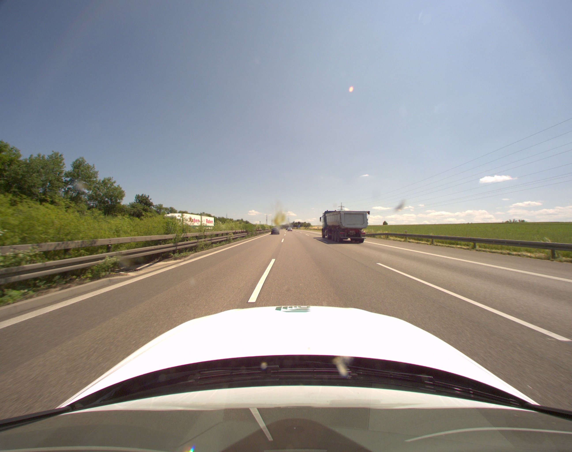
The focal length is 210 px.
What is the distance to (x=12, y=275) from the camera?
4.35 m

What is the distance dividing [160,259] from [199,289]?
571cm

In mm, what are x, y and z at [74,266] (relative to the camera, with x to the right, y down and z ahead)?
(-5648, 1078, 5622)

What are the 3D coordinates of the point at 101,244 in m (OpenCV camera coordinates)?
(-5.84, 0.60, 6.64)

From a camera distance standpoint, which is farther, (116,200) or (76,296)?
(116,200)

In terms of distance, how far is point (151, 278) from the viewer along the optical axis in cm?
649

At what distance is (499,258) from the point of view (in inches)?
381

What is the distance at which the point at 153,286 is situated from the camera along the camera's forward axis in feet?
18.3

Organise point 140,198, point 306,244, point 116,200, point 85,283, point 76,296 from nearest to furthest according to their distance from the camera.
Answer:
1. point 76,296
2. point 85,283
3. point 306,244
4. point 116,200
5. point 140,198

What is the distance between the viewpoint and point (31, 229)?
16.1 feet

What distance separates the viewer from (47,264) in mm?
4950

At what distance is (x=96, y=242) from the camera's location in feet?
21.2

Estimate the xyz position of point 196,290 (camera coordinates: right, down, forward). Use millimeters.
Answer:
(-2295, 1579, 5235)

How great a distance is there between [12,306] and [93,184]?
41125mm

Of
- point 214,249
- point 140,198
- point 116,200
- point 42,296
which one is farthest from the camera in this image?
point 140,198

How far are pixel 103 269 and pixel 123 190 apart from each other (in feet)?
142

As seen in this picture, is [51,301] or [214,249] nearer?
[51,301]

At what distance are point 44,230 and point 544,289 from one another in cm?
1175

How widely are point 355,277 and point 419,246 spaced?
1153 cm

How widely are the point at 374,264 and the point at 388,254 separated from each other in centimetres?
362

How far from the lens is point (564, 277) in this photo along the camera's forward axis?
604 centimetres

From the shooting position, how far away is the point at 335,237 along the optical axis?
73.0 feet

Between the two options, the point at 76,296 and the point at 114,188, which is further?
the point at 114,188
